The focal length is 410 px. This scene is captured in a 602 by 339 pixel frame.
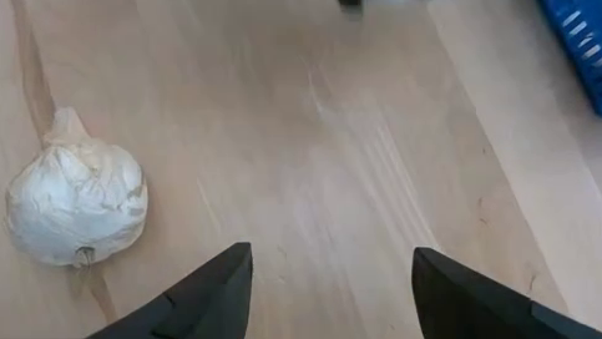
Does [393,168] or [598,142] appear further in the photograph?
[598,142]

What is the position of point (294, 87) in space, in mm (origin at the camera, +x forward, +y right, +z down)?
(194, -3, -38)

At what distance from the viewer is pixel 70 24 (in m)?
0.185

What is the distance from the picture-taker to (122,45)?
0.186m

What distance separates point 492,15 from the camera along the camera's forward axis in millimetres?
223

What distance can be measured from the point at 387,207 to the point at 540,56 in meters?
0.124

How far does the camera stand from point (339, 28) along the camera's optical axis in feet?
0.677

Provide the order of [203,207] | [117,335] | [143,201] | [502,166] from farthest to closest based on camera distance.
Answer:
[502,166], [203,207], [143,201], [117,335]

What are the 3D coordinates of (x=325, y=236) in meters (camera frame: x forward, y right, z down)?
(0.177, 0.011, 0.029)

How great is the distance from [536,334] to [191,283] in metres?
0.060

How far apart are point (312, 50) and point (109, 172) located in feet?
0.370

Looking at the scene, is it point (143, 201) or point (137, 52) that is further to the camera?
point (137, 52)

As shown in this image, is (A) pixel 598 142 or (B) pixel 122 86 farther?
(A) pixel 598 142

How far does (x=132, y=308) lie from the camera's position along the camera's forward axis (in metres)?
0.157

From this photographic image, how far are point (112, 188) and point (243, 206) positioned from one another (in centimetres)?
5.7

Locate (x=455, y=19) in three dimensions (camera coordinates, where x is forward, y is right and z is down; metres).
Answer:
(0.219, 0.082, -0.079)

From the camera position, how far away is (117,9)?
0.626ft

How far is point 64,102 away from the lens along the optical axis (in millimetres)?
175

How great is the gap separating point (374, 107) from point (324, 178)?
1.74 inches

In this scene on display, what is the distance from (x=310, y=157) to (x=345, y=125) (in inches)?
0.93

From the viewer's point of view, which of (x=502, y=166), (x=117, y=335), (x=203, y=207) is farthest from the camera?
(x=502, y=166)

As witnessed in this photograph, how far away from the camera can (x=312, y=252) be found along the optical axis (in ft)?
0.570

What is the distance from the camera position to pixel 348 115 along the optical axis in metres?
0.194
